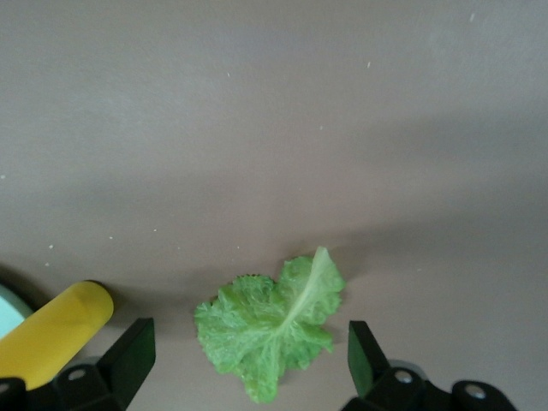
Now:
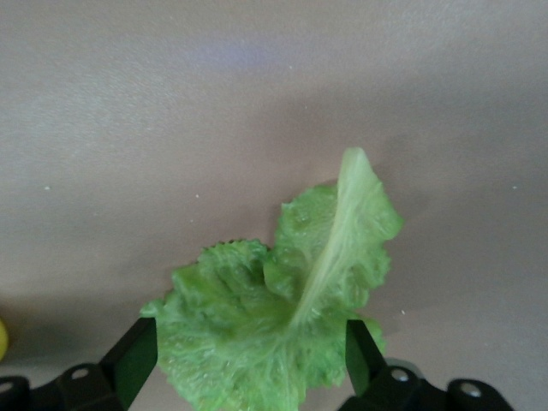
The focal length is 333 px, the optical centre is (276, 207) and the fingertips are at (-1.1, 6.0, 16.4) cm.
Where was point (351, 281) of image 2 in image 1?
[316, 309]
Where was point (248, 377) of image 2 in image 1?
[251, 355]
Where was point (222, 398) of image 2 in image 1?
[234, 365]
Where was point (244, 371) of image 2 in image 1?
[249, 351]
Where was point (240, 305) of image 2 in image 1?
[253, 312]
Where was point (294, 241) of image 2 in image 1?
[289, 282]
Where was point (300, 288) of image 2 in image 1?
[288, 308]
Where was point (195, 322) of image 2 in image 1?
[227, 318]
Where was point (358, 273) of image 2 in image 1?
[321, 305]
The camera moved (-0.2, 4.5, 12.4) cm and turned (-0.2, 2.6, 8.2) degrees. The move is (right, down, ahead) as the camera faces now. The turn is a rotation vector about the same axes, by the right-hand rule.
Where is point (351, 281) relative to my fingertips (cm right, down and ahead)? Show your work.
Same point in image 1: (316, 309)
Lens distortion: small
Without the rotation = (316, 309) rotated by (0.2, -2.6, -8.2) degrees = (315, 302)
Shift in x = 315 − 351 = -36 px
Pixels from centre = 315 − 276 = 39 px
Depth = (focal length × move right − pixels from centre × move ahead) / shift = (333 × (-0.2) − 39 × 12.4) / (-36) = (-66.6 − 483.6) / (-36) = -550.2 / (-36) = 15.3 cm
Right of the camera = (x − centre x) × depth / focal length = (351 − 276) × 15.3 / 333 = 3.4 cm
Down from the camera = (y − centre y) × depth / focal length = (281 − 207) × 15.3 / 333 = 3.4 cm
From the fingertips = (right, down, depth) − fingertips = (3.4, 3.4, 15.3) − (-1.1, 6.0, 16.4) = (4.5, -2.6, -1.1) cm
Between the fingers? no
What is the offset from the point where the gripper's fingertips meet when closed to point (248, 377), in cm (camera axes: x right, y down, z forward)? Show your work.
Same point in image 1: (251, 355)
Lens distortion: small
Without the rotation = (251, 355) rotated by (0.2, -2.6, -8.2) degrees = (257, 357)
Shift in y = 357 − 377 = -20 px
Pixels from centre = 357 − 207 = 150 px
Depth = (focal length × move down − pixels from centre × move ahead) / shift = (333 × 4.5 − 150 × 12.4) / (-20) = (1498.5 − 1860) / (-20) = -361.5 / (-20) = 18.1 cm
Right of the camera = (x − centre x) × depth / focal length = (248 − 276) × 18.1 / 333 = -1.5 cm
Down from the camera = (y − centre y) × depth / focal length = (377 − 207) × 18.1 / 333 = 9.2 cm
From the fingertips = (right, down, depth) − fingertips = (-1.5, 9.2, 18.1) − (-1.1, 6.0, 16.4) = (-0.4, 3.2, 1.7) cm
Between the fingers? no
